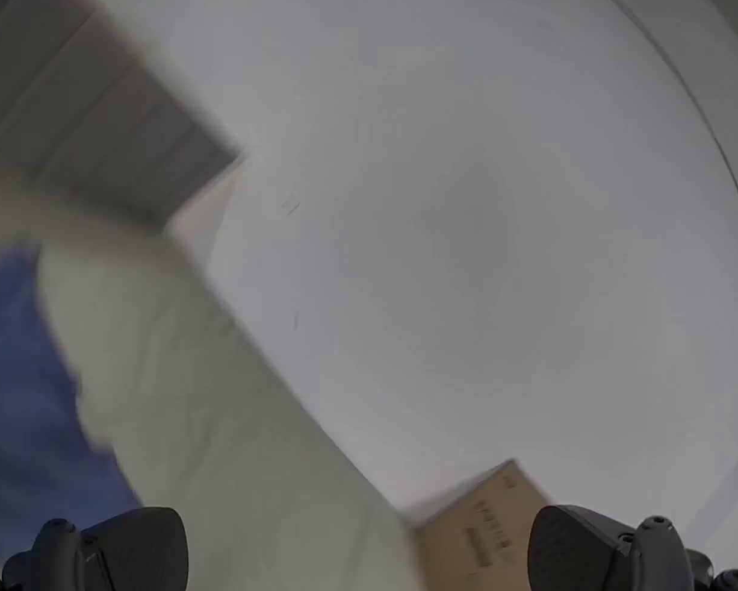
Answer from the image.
> Estimate how far from the lens the spot at pixel (140, 217) is. A rough figure will do.
87 centimetres
> Range to the spot at pixel (319, 419)? A rough figure will do.
112 centimetres
> What's the spatial distance between the spot at pixel (166, 379) and the spot at pixel (85, 280)? A rough figure will do.
27 centimetres
> camera to the spot at pixel (85, 280) distance pls
A rough figure will do.
54 centimetres
> More than 50 centimetres between the camera and the spot at pixel (420, 174)? True or false?
true
> i need the depth for the spot at pixel (166, 379)
A rough figure will do.
58 centimetres
